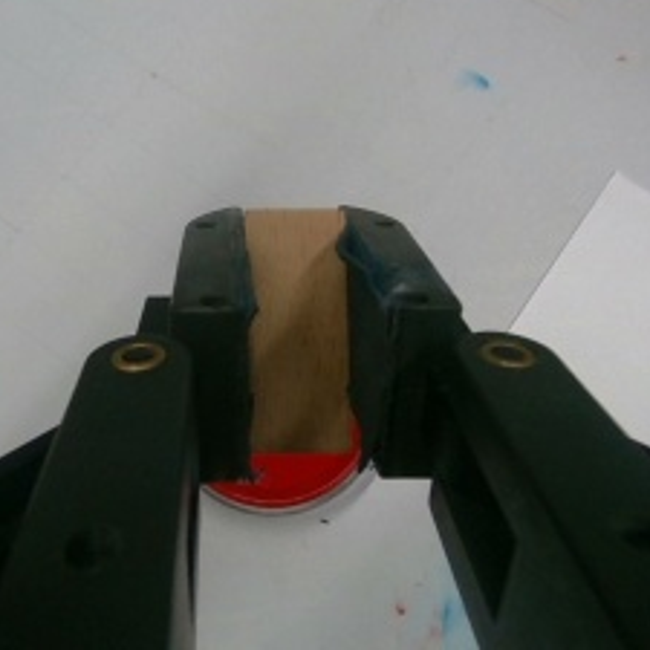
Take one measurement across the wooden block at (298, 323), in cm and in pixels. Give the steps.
Real size ≈ 3.6 cm
Edges: (295, 210), (302, 453)
Apparent size = √((302 - 295)² + (453 - 210)²) = 243 px
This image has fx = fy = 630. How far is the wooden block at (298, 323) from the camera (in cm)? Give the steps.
Distance = focal length · real size / apparent size = 630 · 3.6 / 243 = 9.3 cm
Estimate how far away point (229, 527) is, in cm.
22.5
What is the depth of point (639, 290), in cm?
23.4
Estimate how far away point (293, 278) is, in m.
0.092
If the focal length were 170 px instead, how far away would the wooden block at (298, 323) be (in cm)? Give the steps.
Distance = focal length · real size / apparent size = 170 · 3.6 / 243 = 2.5 cm
